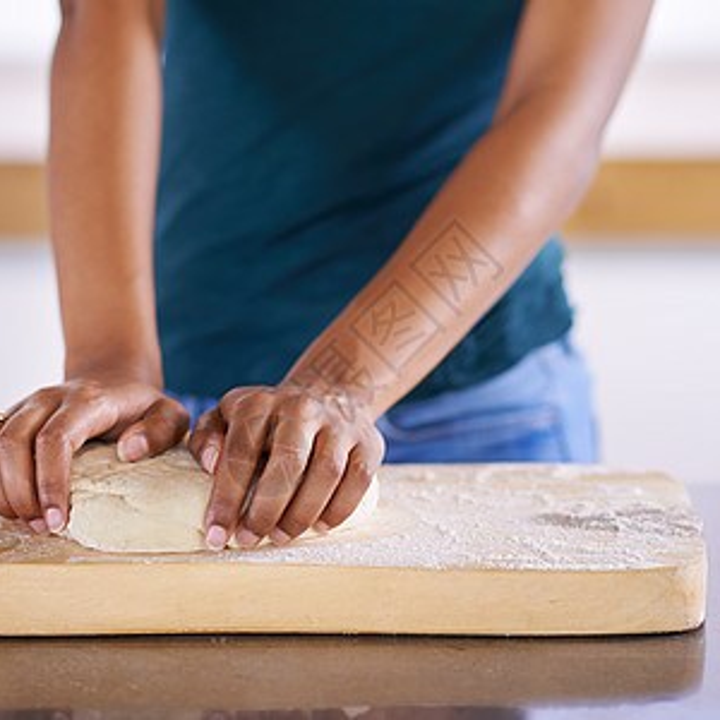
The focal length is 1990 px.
Input: depth from camera for the blue jeans
Measure in metres. Leave out the unit.
Output: 1.40
Input: Please, the length of the ball of dough? Measure in metres. Leave out the unit.
Output: 0.16
